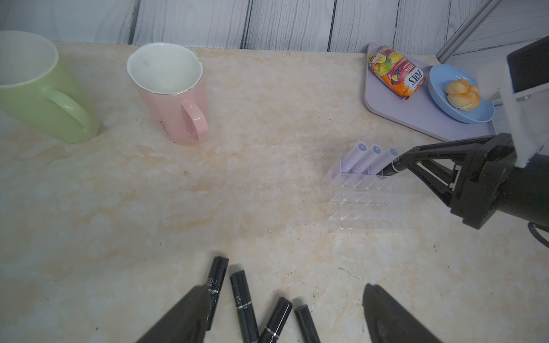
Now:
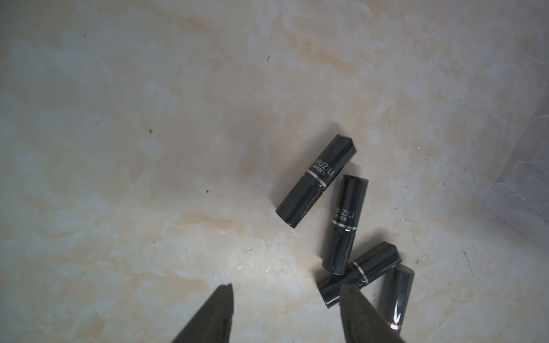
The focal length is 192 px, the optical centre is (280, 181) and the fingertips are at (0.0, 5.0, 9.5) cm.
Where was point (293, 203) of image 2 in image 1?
[207, 315]
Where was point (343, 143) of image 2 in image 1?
[216, 261]
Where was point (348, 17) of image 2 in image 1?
[196, 200]
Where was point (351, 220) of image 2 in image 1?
[244, 300]
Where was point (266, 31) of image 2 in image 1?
[155, 232]
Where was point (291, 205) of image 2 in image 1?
[207, 317]
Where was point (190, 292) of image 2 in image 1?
out of view
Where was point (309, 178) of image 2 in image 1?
[206, 293]
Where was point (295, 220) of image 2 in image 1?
[209, 324]
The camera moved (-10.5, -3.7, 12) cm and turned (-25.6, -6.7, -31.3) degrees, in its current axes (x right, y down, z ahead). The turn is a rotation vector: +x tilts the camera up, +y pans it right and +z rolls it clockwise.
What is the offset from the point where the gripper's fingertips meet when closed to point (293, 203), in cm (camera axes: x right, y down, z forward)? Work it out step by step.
Match in image 1: (207, 315)
Lens distortion: small
Without the rotation = (207, 315) rotated by (25.6, 6.7, 31.3) degrees = (211, 173)
Disparity in x = 211 − 293 = -82 px
Pixels from centre = 211 − 280 = -69 px
Depth = (focal length × move right − pixels from centre × move ahead) / disparity = (192 × (-10.5) − (-69) × 12) / (-82) = (-2016 − (-828)) / (-82) = -1188 / (-82) = 14.5 cm
Right of the camera = (x − centre x) × depth / focal length = (293 − 280) × 14.5 / 192 = 1.0 cm
Down from the camera = (y − centre y) × depth / focal length = (203 − 181) × 14.5 / 192 = 1.7 cm
Offset = (right, down, depth) − fingertips = (1.0, 1.7, 14.5) − (0.0, 5.0, 9.5) = (1.0, -3.3, 5.0) cm
Is that point where the fingertips would close? no
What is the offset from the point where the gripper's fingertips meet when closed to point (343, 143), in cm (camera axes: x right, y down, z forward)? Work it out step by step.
Match in image 1: (216, 261)
Lens distortion: small
Without the rotation = (216, 261) rotated by (25.6, 6.7, 31.3) degrees = (234, 139)
Disparity in x = 234 − 343 = -109 px
Pixels from centre = 234 − 280 = -46 px
Depth = (focal length × move right − pixels from centre × move ahead) / disparity = (192 × (-10.5) − (-46) × 12) / (-109) = (-2016 − (-552)) / (-109) = -1464 / (-109) = 13.4 cm
Right of the camera ≈ 4.4 cm
Down from the camera ≈ -2.5 cm
Offset = (right, down, depth) − fingertips = (4.4, -2.5, 13.4) − (0.0, 5.0, 9.5) = (4.4, -7.5, 3.9) cm
Is that point where the fingertips would close? no
